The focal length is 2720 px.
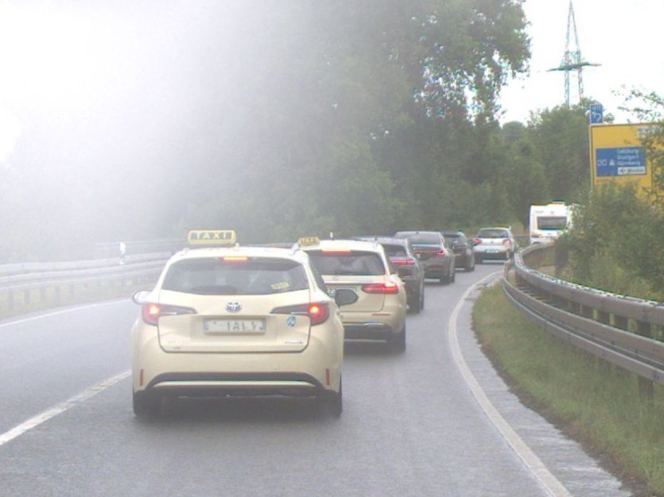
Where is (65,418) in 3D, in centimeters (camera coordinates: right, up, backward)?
(-221, -140, -2259)

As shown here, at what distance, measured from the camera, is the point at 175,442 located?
20.1 meters

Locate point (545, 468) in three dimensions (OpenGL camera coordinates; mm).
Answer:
(1387, -1422, -17755)

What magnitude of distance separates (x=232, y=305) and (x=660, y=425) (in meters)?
3.79

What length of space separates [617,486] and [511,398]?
9446 mm

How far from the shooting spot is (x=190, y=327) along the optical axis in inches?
860

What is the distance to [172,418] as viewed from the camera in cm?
2248

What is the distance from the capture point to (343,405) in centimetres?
2202

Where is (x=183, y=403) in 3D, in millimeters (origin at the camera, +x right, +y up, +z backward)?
(-1207, -1251, -22041)

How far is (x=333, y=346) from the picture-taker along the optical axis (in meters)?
21.8

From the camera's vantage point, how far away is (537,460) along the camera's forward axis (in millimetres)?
18530

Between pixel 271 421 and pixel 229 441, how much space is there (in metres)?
2.58

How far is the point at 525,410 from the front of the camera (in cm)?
2410

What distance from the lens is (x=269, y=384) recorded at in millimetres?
21759

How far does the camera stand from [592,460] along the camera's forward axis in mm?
18428
